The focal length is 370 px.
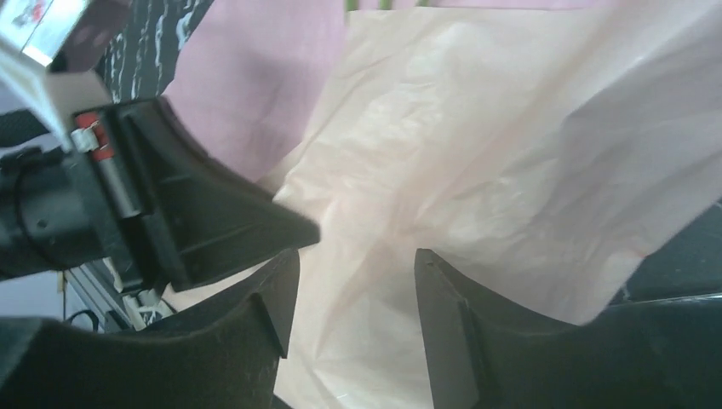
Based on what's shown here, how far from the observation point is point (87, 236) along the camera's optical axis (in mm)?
180

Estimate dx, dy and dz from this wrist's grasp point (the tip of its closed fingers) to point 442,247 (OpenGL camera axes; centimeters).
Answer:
(4.5, -0.2, -5.0)

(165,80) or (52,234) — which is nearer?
(52,234)

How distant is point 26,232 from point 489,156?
0.228 m

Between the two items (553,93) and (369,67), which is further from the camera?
(369,67)

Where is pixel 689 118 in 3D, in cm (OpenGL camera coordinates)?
(12.9, 3.5, -14.3)

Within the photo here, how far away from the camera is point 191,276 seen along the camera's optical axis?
19.9 centimetres

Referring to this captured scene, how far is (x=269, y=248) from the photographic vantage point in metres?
0.223

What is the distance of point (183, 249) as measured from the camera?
195 mm

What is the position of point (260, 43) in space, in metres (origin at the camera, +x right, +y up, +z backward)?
(-0.082, 0.133, -0.296)

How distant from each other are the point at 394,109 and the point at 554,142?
84 millimetres

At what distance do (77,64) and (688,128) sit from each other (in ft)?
0.879

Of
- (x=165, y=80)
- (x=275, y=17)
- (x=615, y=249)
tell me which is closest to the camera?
(x=615, y=249)

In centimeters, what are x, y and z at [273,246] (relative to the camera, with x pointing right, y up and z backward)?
(-5.3, -2.3, -22.4)

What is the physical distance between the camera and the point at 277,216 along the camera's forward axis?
0.714 feet

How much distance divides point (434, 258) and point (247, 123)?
0.793ft

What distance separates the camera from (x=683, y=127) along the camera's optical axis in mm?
145

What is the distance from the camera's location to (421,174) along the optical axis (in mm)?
206

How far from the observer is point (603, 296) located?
0.534 ft

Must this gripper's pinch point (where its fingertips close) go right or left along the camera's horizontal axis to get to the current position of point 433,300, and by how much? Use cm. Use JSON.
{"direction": "right", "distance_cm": 2.2}

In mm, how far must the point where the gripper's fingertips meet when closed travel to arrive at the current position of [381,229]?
71

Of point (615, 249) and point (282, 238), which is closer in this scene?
point (615, 249)

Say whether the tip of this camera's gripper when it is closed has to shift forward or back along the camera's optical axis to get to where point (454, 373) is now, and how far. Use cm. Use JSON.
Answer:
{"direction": "back", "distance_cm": 6.5}

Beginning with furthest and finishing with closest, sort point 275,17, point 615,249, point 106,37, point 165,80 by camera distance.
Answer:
1. point 165,80
2. point 275,17
3. point 106,37
4. point 615,249

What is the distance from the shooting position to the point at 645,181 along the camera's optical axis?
152mm

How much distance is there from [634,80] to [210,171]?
0.662 feet

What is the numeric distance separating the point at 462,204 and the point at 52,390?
18.0cm
